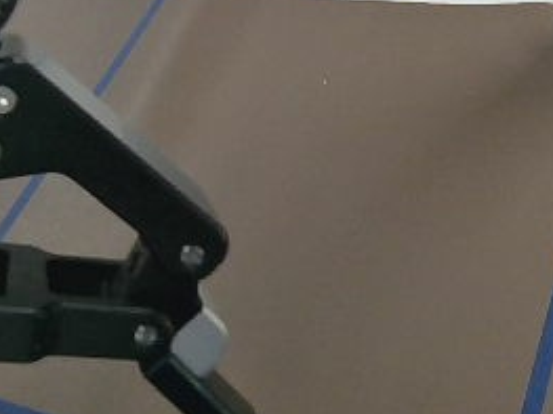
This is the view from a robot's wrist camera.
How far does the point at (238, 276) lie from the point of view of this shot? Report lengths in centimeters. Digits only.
63.1
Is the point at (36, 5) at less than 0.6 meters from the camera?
No.
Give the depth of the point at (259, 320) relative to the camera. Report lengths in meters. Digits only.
0.605
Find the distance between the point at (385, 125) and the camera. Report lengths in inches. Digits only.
26.9
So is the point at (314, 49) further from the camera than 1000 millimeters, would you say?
No.
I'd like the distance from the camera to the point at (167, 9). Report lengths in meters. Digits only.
0.840
